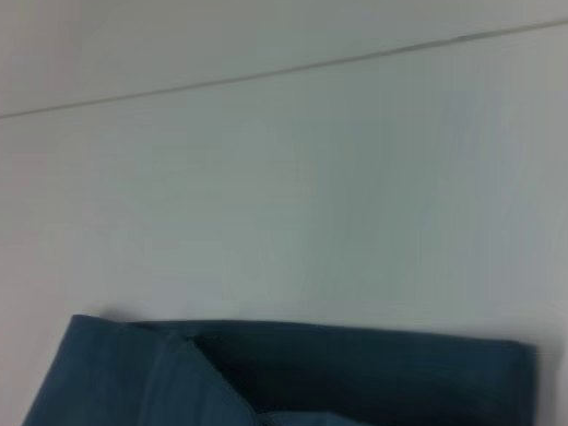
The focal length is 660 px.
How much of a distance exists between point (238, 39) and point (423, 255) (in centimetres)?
20.9

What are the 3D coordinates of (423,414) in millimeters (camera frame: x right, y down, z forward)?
(52, 76, 249)

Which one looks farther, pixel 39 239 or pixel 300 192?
pixel 39 239

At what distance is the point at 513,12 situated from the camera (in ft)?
1.03

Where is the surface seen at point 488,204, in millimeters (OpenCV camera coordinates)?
(86, -3, 276)

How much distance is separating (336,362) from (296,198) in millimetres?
92

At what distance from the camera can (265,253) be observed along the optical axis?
329 millimetres

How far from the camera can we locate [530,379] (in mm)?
235

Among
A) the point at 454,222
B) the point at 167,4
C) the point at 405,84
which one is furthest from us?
the point at 167,4

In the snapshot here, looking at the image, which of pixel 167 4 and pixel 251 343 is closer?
pixel 251 343

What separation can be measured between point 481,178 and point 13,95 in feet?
1.35

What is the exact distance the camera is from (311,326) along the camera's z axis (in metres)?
0.29

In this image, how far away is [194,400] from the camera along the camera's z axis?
0.30 m

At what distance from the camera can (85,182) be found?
441mm

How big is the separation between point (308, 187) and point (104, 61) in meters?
0.24

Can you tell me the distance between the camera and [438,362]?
10.00 inches

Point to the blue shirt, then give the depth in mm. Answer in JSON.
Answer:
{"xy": [303, 393], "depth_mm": 280}

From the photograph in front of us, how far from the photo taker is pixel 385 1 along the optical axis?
14.39 inches
